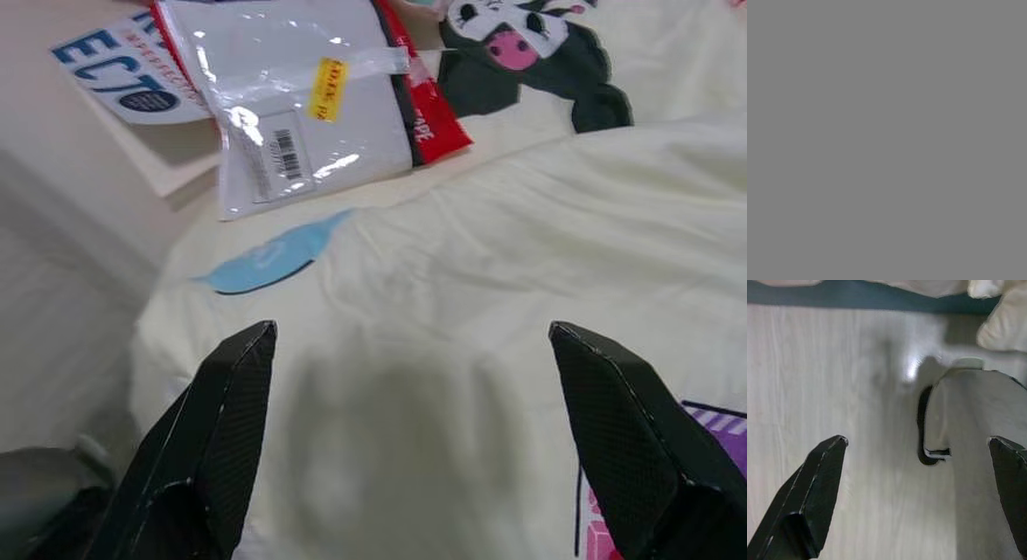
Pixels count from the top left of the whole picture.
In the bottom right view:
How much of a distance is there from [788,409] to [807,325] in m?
0.207

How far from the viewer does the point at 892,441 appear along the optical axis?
60.2cm

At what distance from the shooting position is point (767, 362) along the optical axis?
584 millimetres

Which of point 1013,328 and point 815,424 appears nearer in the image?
point 1013,328

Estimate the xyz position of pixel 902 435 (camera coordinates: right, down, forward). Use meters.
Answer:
(0.038, 0.039, 0.598)

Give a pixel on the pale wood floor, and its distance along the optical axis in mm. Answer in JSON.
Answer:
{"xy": [803, 379], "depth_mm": 585}

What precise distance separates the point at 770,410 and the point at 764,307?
0.237 m

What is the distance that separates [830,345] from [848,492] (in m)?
0.374

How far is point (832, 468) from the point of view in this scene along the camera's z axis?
94mm

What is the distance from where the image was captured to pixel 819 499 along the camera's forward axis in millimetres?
80

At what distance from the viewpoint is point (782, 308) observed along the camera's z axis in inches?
21.83

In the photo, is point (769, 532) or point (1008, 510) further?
point (1008, 510)

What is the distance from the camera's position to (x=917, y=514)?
642 mm

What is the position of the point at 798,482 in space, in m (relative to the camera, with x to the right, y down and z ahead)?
(-0.028, 0.020, 0.077)

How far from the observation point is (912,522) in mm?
648

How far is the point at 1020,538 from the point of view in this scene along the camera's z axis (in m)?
0.079

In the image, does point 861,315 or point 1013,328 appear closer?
point 1013,328

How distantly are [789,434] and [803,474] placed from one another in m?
0.578
